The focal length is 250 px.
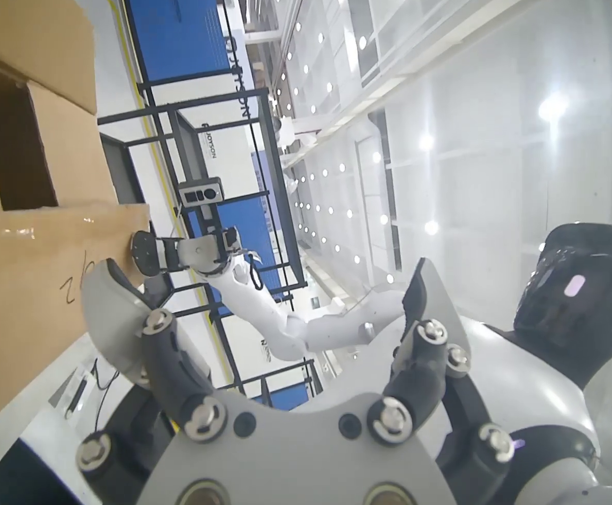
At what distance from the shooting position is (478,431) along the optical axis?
0.065 metres

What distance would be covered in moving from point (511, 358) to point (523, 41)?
455.6 cm

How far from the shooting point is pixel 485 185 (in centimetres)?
374.6

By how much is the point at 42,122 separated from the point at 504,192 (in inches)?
185.38

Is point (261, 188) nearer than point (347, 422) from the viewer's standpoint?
No

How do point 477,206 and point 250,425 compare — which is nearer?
point 250,425

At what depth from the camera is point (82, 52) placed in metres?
0.260

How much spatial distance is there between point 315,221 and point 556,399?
22.624 ft

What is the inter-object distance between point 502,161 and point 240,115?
3.699 meters

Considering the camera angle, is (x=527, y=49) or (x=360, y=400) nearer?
(x=360, y=400)

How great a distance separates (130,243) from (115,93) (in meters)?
2.641

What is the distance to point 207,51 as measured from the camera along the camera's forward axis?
261.4 cm

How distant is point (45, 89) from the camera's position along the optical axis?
0.206 m

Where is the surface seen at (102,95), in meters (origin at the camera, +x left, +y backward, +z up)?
(1.612, -1.787, 1.247)

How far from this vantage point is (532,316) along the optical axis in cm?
40.2

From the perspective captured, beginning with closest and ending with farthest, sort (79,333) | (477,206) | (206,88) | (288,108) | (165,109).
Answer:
1. (79,333)
2. (165,109)
3. (206,88)
4. (477,206)
5. (288,108)

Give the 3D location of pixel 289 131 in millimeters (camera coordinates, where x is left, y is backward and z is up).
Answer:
(370, -5473, 2730)

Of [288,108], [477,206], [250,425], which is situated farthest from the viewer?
[288,108]

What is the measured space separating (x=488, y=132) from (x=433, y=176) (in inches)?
39.87

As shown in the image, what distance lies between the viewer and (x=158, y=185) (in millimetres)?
2686

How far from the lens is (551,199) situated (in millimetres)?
3161

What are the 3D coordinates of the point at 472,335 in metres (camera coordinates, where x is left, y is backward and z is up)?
(-0.241, -0.353, -0.120)

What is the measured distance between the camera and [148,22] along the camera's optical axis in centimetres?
243.2
